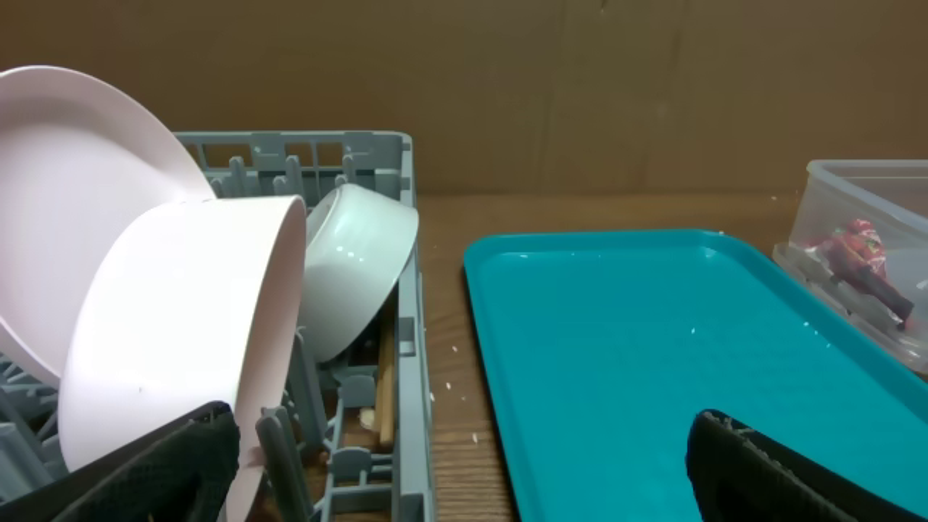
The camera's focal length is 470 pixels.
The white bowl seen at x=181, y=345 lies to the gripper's left.
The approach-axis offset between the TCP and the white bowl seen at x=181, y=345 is 1.6 in.
